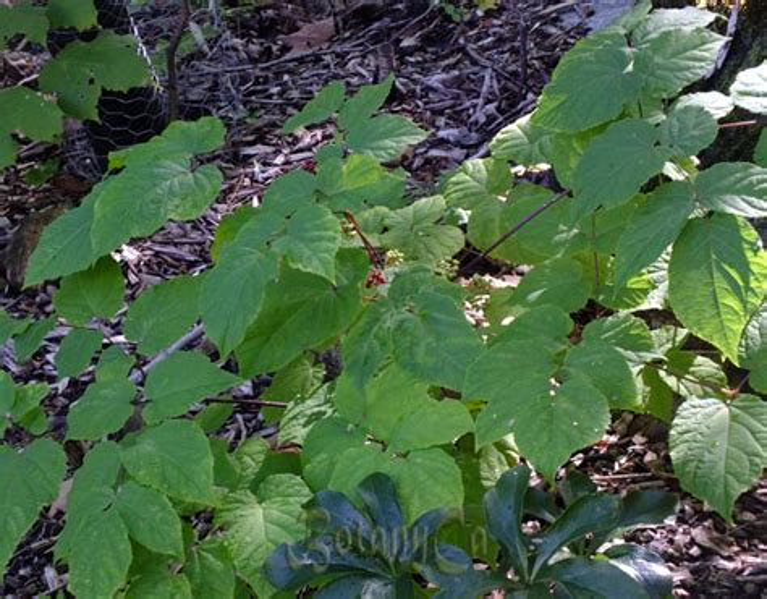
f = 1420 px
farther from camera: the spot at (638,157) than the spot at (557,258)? No.
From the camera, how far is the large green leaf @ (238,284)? About 1.54 m from the camera.
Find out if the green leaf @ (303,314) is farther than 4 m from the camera No.
